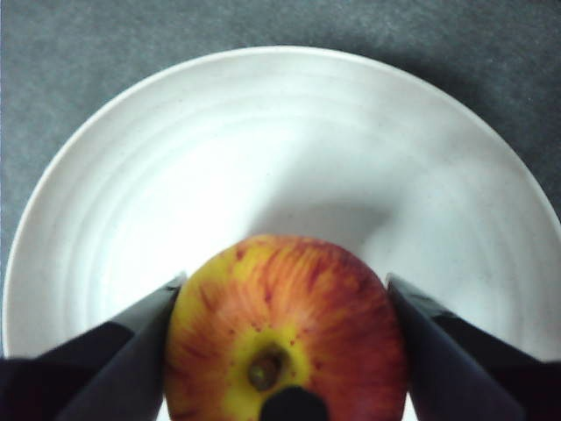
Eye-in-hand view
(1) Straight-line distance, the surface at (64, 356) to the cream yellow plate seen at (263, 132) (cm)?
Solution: ~10.1 cm
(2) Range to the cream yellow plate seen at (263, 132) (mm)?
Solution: ~153 mm
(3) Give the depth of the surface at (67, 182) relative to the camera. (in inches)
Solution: ~5.7 in
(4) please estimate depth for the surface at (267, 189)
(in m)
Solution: ~0.163 m
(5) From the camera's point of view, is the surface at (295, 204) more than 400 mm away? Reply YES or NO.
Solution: NO
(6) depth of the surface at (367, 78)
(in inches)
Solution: ~5.2 in
